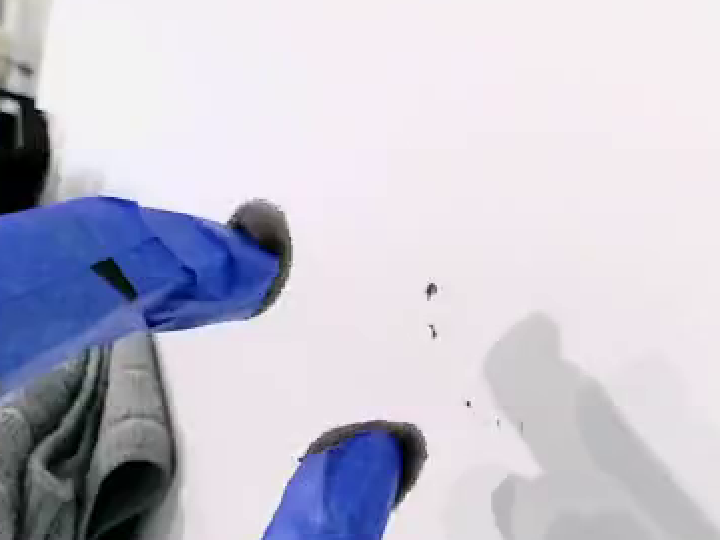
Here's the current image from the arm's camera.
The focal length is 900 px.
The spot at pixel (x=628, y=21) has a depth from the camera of 14.5 centimetres.
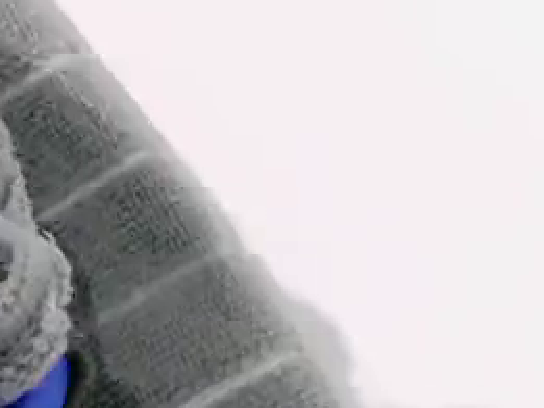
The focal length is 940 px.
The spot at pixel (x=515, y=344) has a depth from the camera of 18.6 centimetres.
